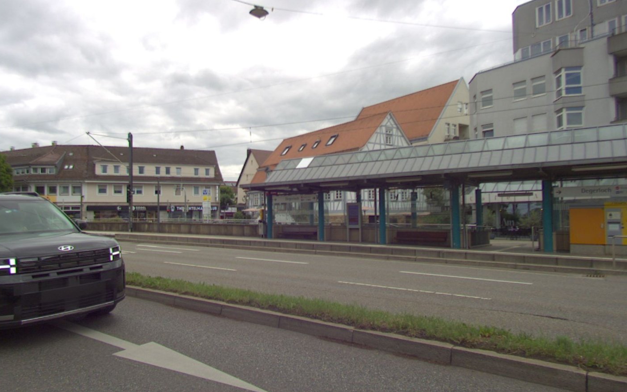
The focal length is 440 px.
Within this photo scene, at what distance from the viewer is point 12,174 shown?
180ft

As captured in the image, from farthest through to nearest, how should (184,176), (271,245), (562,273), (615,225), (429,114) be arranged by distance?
(184,176), (429,114), (271,245), (615,225), (562,273)

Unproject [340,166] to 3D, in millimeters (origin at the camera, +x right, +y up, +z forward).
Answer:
(1475, 1641, 25588)

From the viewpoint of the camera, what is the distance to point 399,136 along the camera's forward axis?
46.7 meters

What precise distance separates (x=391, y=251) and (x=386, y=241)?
2780 millimetres

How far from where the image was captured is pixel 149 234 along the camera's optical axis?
106ft

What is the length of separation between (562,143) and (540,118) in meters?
18.1

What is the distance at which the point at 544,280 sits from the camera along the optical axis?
443 inches

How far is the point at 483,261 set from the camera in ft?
47.8

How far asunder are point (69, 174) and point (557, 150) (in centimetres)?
6095

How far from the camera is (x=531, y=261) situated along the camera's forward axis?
55.6 ft

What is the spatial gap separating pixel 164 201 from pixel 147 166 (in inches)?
225

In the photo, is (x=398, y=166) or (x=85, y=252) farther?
(x=398, y=166)

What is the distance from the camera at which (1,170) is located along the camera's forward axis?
5225 cm

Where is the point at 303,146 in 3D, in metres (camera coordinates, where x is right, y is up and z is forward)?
(-1.33, 5.70, 53.15)

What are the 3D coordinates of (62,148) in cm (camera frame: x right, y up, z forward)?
(-3850, 714, 6439)

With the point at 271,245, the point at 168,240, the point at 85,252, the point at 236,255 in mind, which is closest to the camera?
the point at 85,252

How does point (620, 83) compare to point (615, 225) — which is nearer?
point (615, 225)

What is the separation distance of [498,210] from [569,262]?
24835mm

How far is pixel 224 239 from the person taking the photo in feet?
87.4

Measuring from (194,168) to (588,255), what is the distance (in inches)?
2287

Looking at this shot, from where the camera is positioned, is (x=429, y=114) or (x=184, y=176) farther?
(x=184, y=176)

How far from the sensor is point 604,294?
8.93 meters
